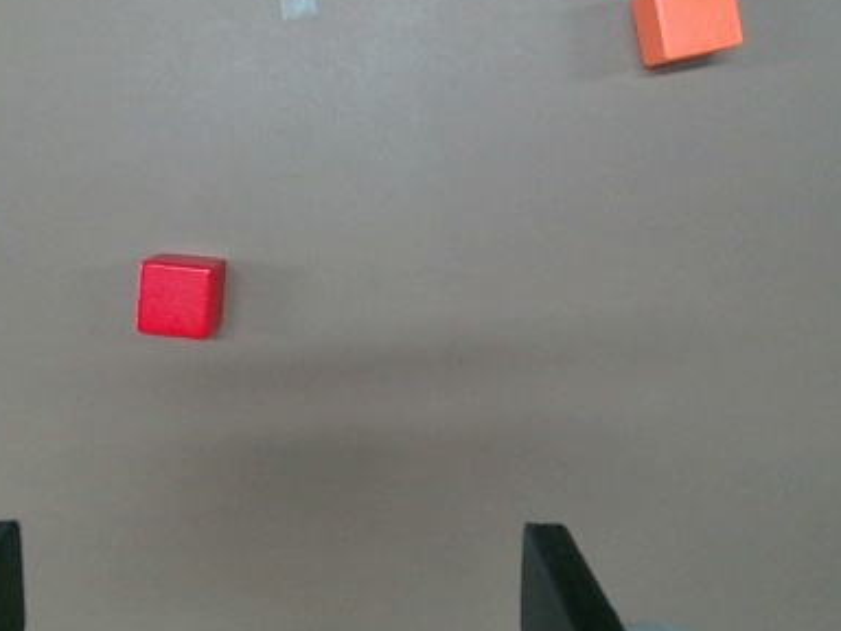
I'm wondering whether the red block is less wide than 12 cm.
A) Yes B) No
A)
